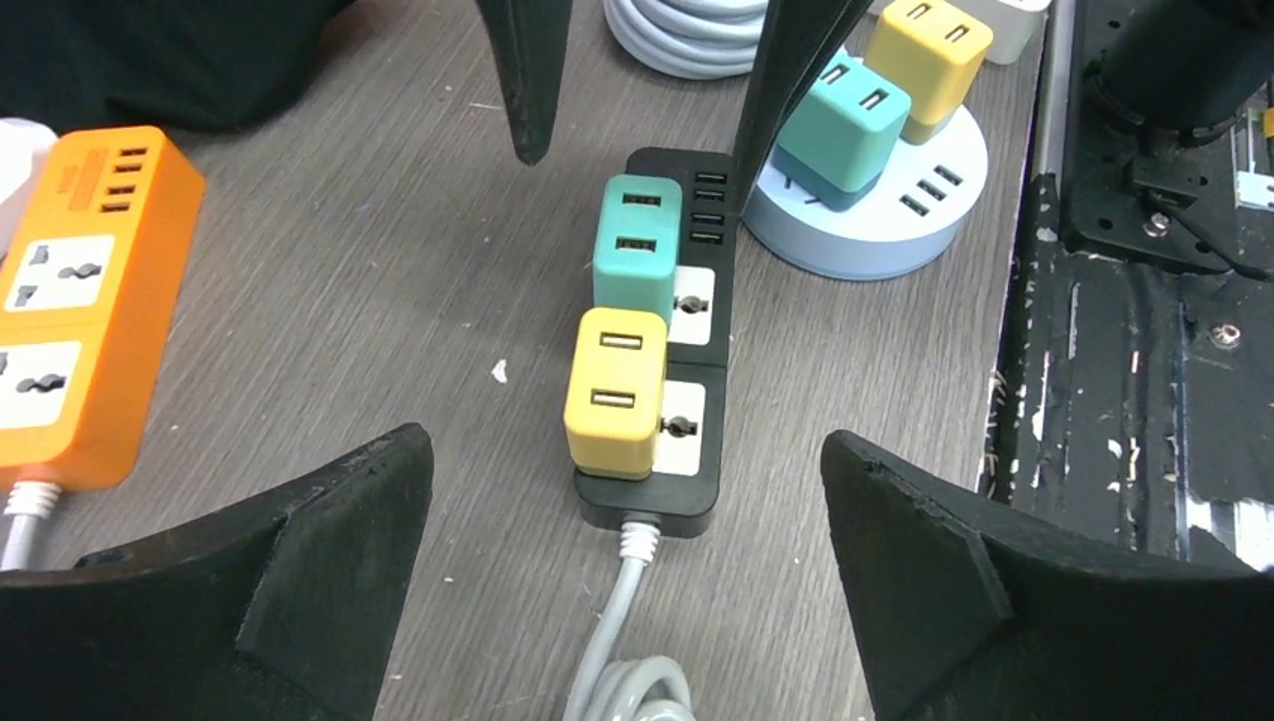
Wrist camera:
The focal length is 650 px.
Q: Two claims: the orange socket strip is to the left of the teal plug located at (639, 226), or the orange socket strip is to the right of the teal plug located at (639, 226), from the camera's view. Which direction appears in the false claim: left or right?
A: Right
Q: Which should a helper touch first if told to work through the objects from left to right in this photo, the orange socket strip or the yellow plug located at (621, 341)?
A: The orange socket strip
